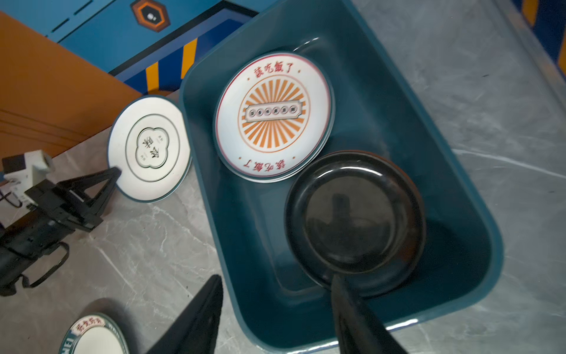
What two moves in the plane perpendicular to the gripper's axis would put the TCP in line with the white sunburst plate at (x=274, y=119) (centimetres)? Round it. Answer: Left by 1 centimetre; up by 2 centimetres.
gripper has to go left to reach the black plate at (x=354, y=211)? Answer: No.
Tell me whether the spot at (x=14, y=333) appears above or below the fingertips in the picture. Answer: The spot at (x=14, y=333) appears below the fingertips in the picture.
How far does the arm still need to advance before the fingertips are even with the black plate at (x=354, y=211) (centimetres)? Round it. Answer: Approx. 13 centimetres.
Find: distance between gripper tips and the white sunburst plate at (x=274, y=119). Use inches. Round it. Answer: Approx. 9 inches.
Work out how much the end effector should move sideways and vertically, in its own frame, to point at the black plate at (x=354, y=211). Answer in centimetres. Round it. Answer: Move the gripper 9 centimetres to the right and 6 centimetres down.
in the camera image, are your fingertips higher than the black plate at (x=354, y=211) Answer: No.
